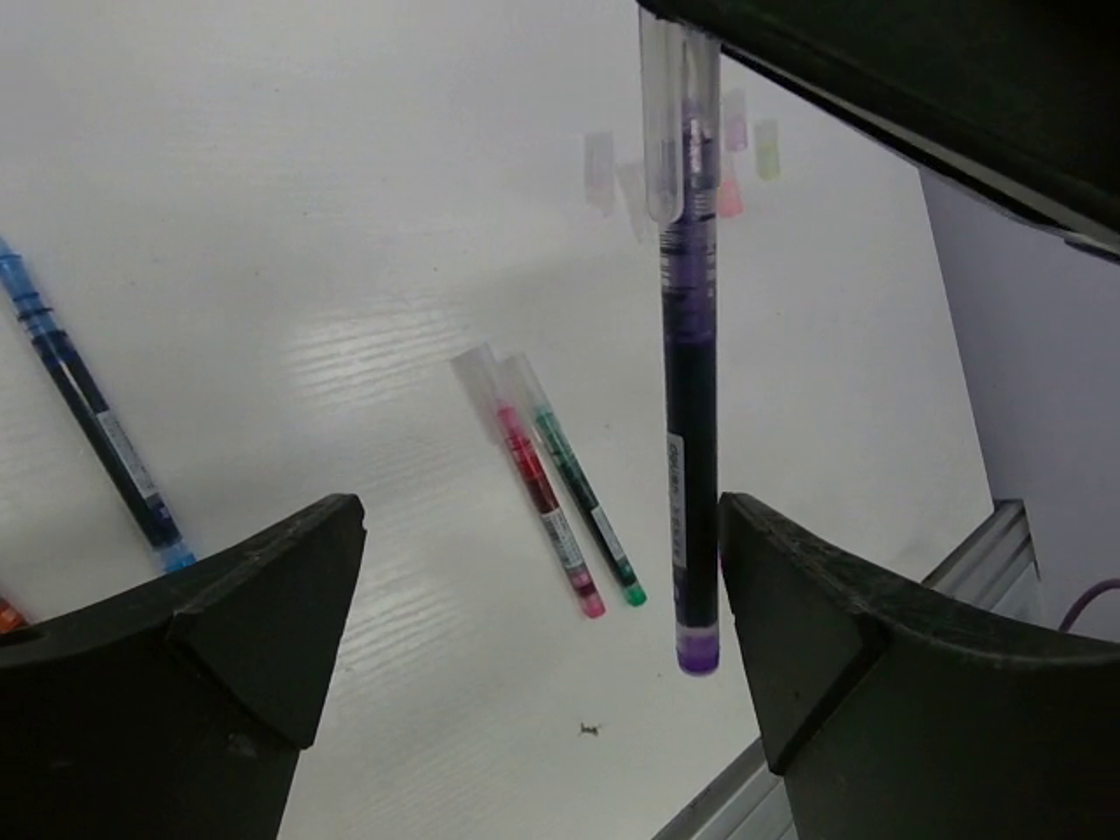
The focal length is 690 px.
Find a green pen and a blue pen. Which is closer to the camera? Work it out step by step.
Green pen: at (518, 375), depth ≈ 32.2 cm
Blue pen: at (67, 371), depth ≈ 20.7 cm
Depths: 20.7 < 32.2
Closer to the camera: blue pen
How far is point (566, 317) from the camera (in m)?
0.344
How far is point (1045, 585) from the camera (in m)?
0.696
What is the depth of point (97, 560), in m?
0.212
